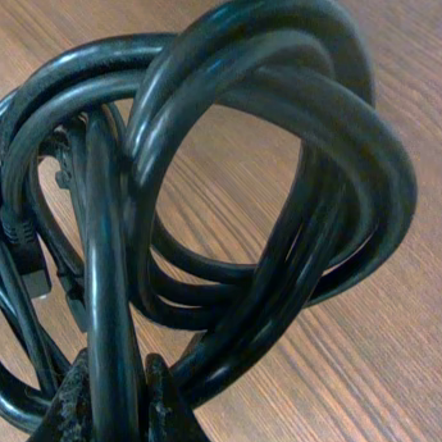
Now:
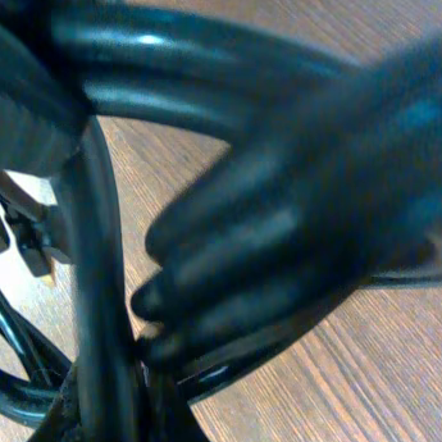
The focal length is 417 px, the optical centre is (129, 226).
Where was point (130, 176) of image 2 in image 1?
hidden
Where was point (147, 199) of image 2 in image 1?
hidden
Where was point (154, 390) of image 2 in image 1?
on the gripper
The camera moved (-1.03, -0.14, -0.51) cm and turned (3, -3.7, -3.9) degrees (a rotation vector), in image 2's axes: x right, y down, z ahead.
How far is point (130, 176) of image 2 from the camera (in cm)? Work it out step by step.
Match in image 1: hidden, so can't triangulate
Estimated depth ≈ 34.0 cm
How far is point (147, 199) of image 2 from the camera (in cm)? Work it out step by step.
Match in image 1: hidden, so can't triangulate
Estimated depth ≈ 33.0 cm
